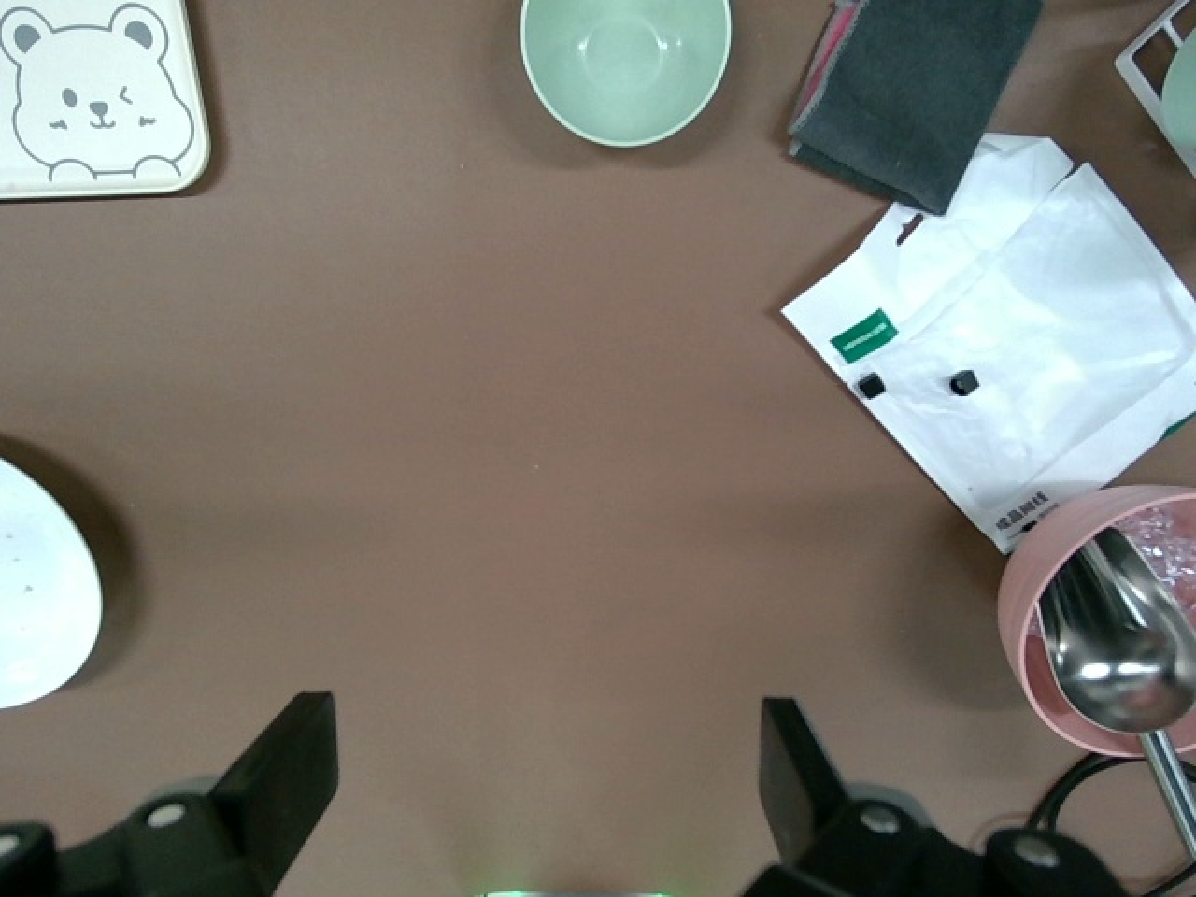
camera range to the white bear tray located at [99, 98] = 463 mm.
